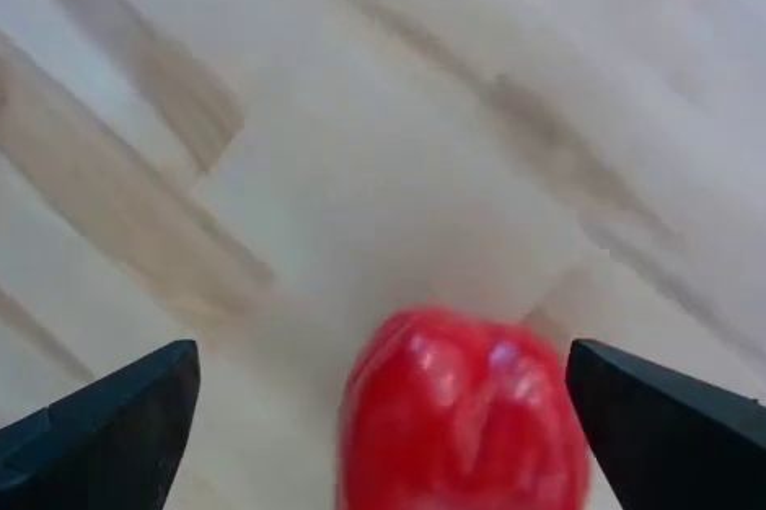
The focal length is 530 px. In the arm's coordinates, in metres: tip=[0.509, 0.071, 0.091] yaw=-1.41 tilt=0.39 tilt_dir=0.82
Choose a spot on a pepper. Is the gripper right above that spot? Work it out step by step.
Pepper: at (463, 437)
Going straight down, the gripper lands at: (415, 344)
Offset right in the image ≈ 0.014 m
Offset up in the image ≈ -0.022 m
Image right, in the arm's axes = (cos(yaw), sin(yaw)) = (cos(-1.41), sin(-1.41)) = (0.160, -0.987)
Image up, in the arm's axes = (-sin(yaw), cos(yaw)) = (0.987, 0.160)
Move = offset right * image right + offset up * image up = 0.014 * (0.160, -0.987) + (-0.022) * (0.987, 0.160) = (-0.019, -0.017) m
Target = tip + move = (0.509, 0.071) + (-0.019, -0.017) = (0.490, 0.054) m
Distance to move = sqrt((-0.019)^2 + (-0.017)^2) = 0.025 m
Lined up (within 0.02 m)? 0.025 >= 0.02, so no
